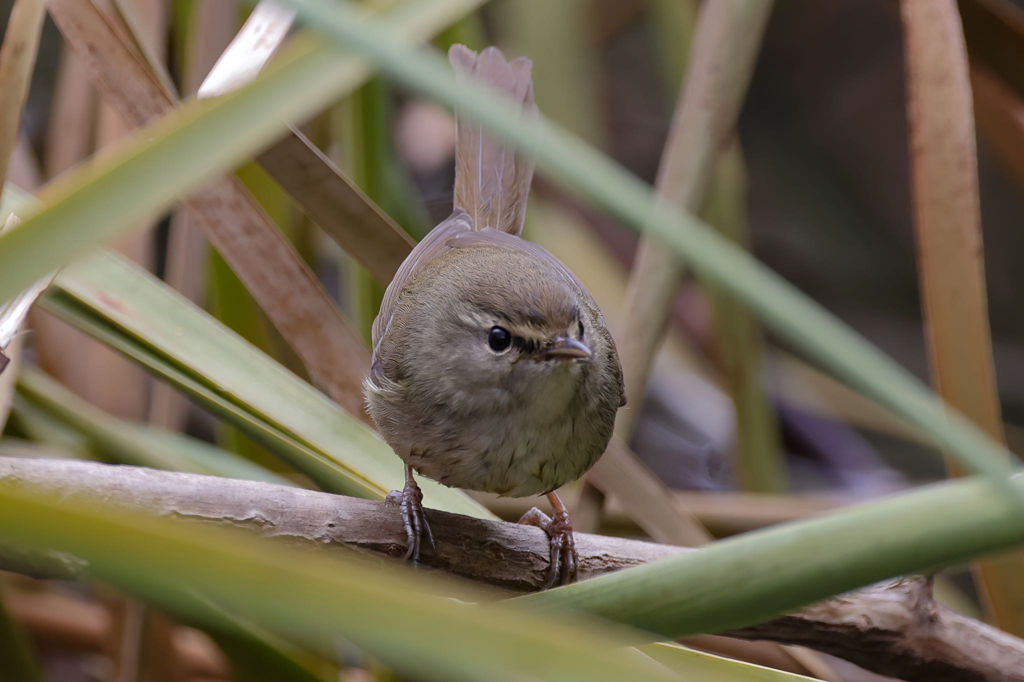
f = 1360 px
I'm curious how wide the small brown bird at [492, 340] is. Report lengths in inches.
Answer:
I'd estimate 2.0 in.
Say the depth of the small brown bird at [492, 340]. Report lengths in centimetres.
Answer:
Close to 28.8 cm.
